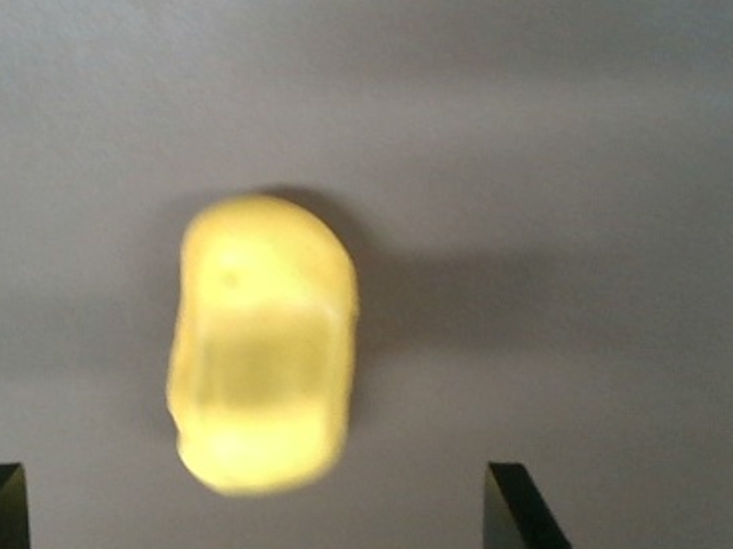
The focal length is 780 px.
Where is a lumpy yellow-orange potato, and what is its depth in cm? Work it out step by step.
Pixel: (263, 351)
Edge pixels: (249, 494), (276, 198)
Size in pixels = sqrt((276 - 249)**2 + (494 - 198)**2) = 297 px
True size ~ 8.6 cm
Distance = focal length * true size / size in pixels = 780 * 8.6 / 297 = 22.6 cm
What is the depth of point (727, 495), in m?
0.26
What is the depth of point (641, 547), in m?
0.27
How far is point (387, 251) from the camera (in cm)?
24.9
